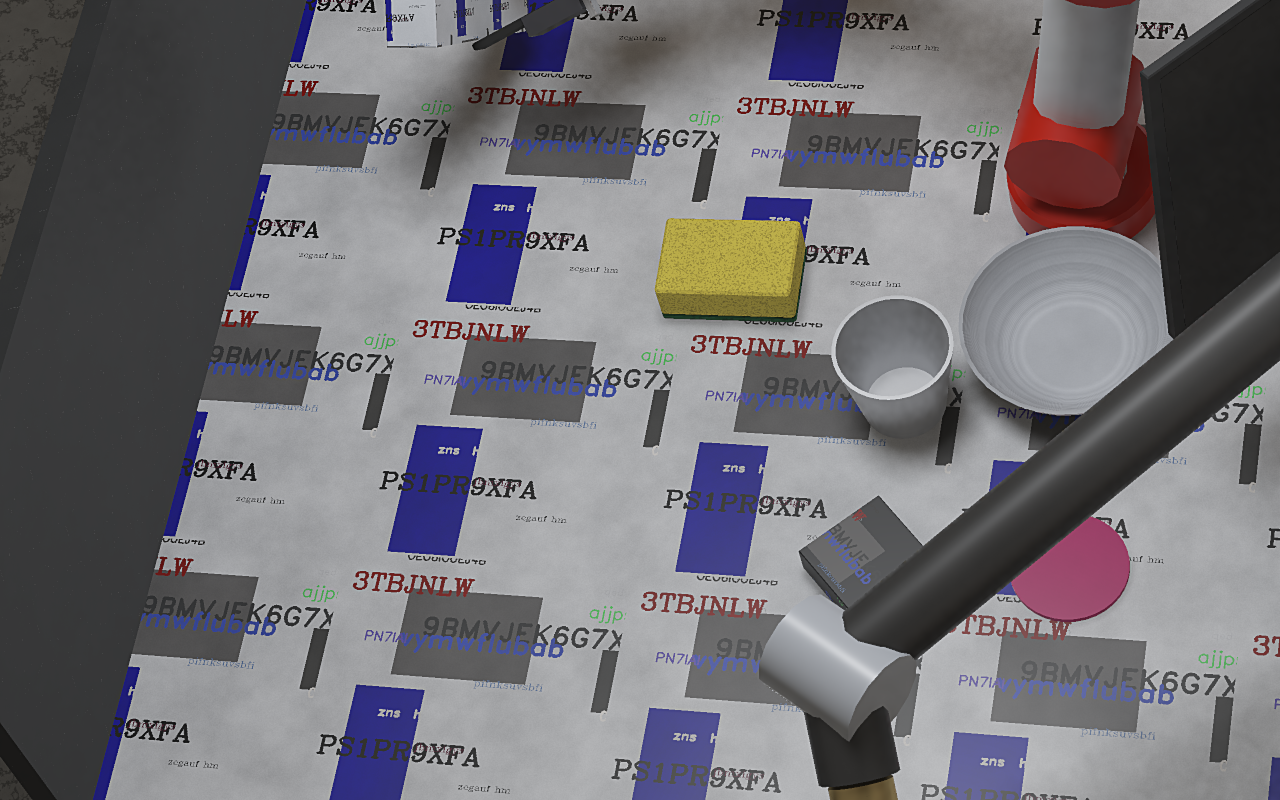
the coaster at (1077,575) depth value (feet): 8.7
the bowl at (1063,318) to the sponge at (731,270) straight line (feet): 0.8
estimated depth of the cup at (896,363) (feet): 9.0
